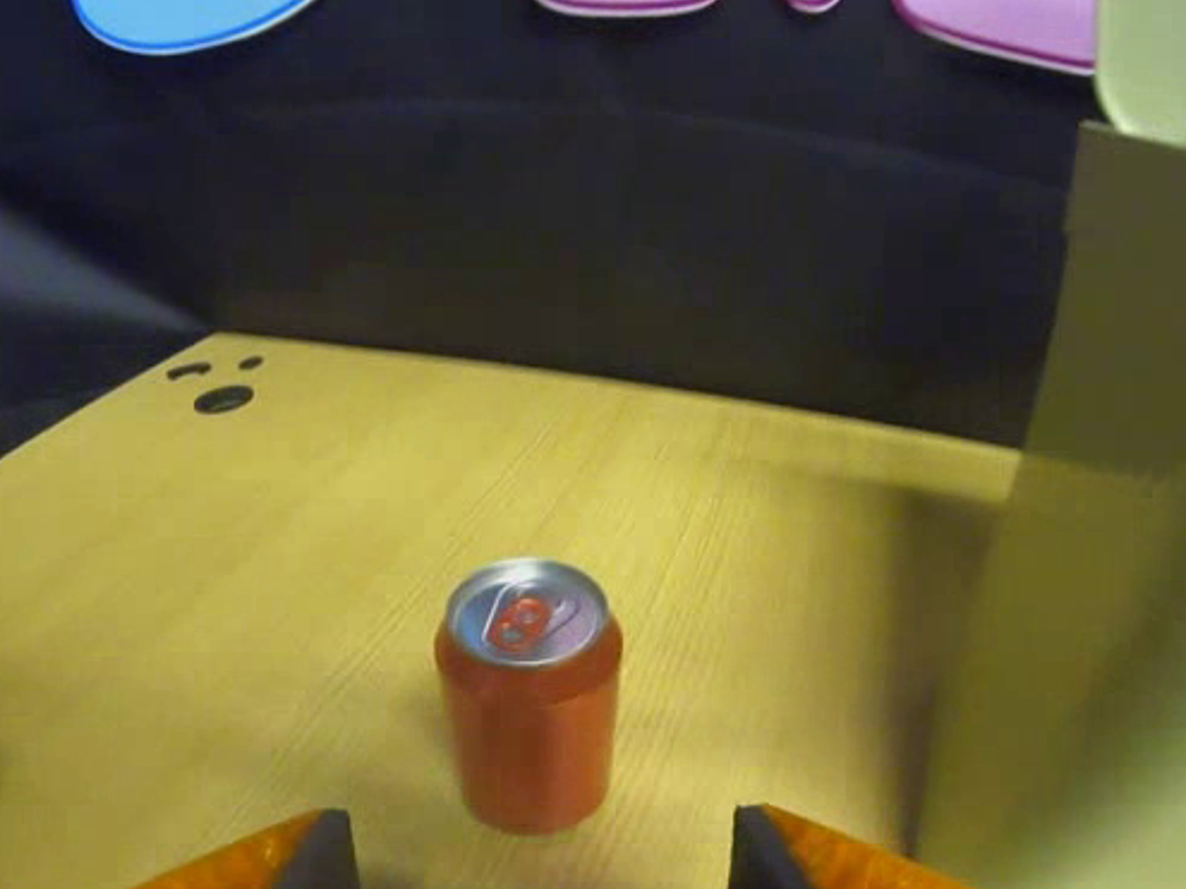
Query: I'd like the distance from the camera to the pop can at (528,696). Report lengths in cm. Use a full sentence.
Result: The pop can at (528,696) sits 22.8 cm from the camera.
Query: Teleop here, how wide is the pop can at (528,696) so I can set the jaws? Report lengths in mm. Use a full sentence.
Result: The breadth of the pop can at (528,696) is about 54 mm.
